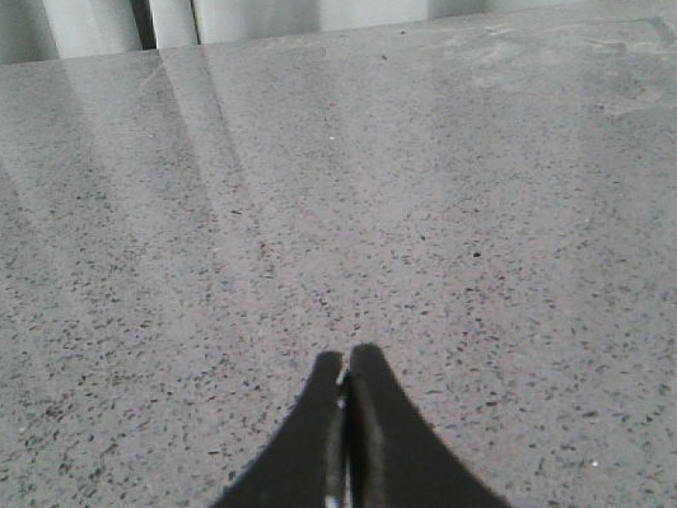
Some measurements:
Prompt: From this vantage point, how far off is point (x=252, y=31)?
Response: 622 millimetres

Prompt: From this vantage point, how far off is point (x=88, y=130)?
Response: 451 millimetres

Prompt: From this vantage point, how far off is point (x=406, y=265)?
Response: 262 millimetres

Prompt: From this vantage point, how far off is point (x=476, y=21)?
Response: 582 millimetres

